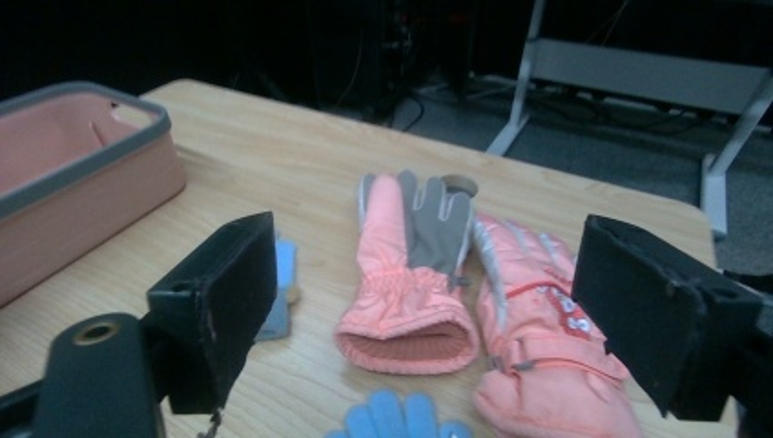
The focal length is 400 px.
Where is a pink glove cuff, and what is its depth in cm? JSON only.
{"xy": [407, 333], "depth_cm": 26.2}
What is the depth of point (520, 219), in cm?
40.4
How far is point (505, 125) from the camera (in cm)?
178.5
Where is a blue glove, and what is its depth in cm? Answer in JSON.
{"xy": [376, 420], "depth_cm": 25.2}
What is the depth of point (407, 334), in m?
0.267
